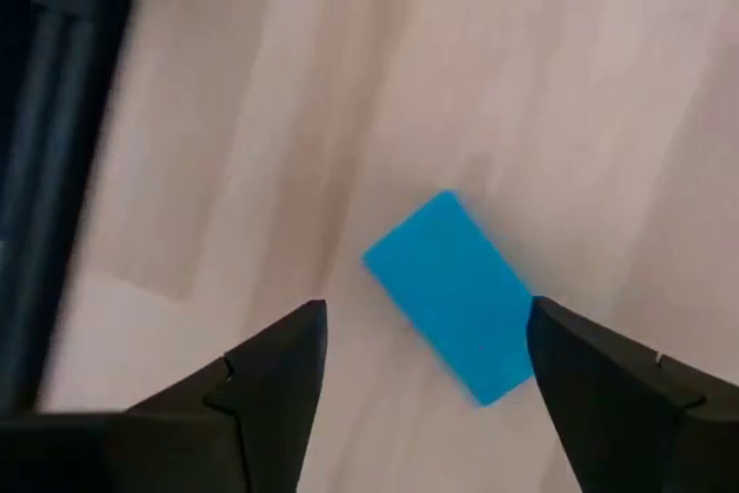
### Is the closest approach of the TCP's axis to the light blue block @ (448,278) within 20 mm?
Yes

